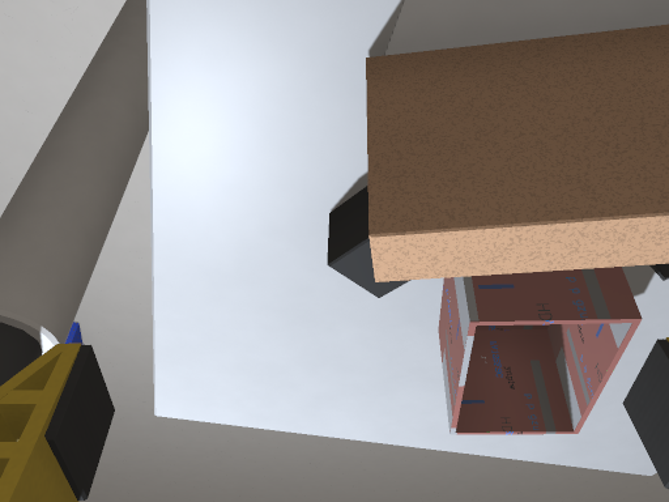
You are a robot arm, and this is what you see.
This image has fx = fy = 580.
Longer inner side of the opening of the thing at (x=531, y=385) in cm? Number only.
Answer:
13.2
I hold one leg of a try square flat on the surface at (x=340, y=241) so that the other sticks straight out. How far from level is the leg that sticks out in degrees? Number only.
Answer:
0
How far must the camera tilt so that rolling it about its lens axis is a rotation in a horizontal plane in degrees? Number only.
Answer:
48
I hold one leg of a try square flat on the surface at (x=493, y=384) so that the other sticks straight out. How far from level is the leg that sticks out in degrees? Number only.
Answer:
0
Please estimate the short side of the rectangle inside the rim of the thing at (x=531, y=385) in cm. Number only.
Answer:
8.2
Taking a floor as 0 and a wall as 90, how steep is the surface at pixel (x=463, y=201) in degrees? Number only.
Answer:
90
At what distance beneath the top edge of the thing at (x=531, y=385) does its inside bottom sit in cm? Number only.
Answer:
8.6
